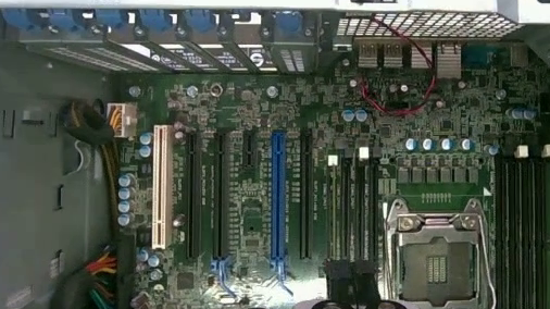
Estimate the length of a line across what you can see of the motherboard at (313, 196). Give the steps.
Physical size ~ 31.3 cm
Edges: (119, 205), (549, 186)
Apparent size = sqrt((549 - 119)**2 + (205 - 186)**2) = 430 px
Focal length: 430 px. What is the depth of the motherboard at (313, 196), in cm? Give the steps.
Distance from the camera = focal length * physical size / apparent size = 430 * 31.3 / 430 = 31.3 cm
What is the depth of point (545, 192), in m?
0.317
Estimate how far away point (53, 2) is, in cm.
16.3
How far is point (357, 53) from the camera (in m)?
0.315
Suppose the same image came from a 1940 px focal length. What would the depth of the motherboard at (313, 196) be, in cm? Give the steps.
Distance from the camera = focal length * physical size / apparent size = 1940 * 31.3 / 430 = 141.2 cm
